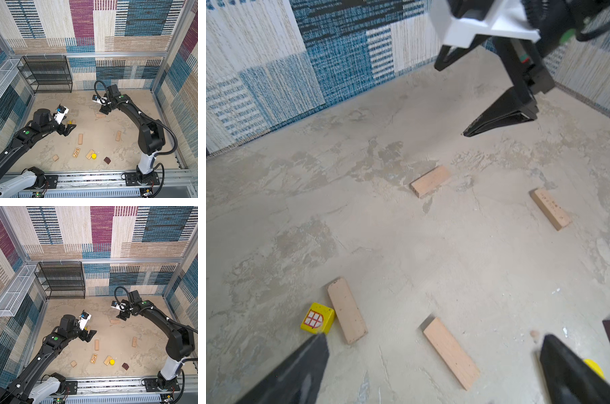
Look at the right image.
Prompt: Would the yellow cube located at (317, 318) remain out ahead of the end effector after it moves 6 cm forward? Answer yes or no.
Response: Yes.

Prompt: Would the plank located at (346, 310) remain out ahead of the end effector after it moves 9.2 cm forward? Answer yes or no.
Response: Yes.

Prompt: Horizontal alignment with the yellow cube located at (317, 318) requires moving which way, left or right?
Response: Left, I think.

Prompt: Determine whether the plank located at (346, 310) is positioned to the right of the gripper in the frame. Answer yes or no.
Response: No.

